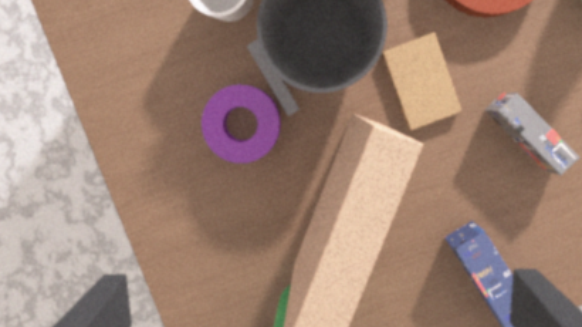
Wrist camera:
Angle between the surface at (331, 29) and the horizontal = 0 degrees
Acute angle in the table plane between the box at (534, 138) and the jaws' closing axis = 46 degrees
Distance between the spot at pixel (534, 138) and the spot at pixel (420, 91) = 103 millimetres
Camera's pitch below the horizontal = 82 degrees
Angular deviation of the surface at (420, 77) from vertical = 90 degrees
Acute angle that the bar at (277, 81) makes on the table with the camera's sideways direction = 59 degrees
